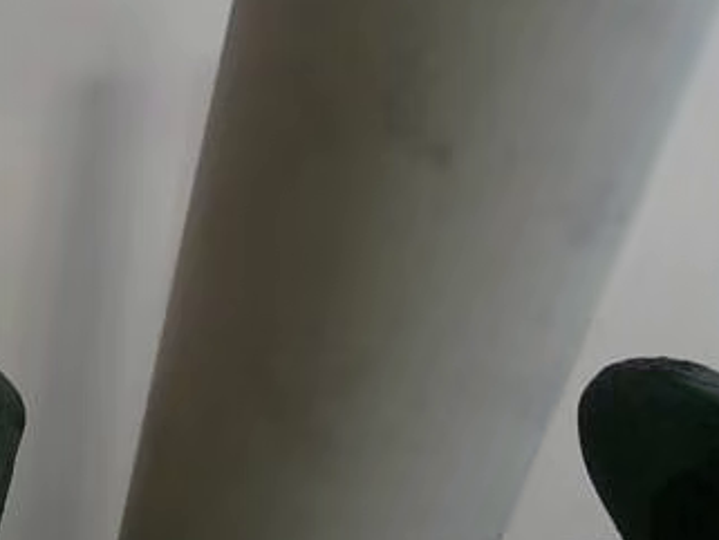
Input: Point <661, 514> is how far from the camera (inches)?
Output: Its depth is about 3.4 inches.
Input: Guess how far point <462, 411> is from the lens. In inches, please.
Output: Somewhere near 2.9 inches.
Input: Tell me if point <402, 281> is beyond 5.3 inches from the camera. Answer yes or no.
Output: no
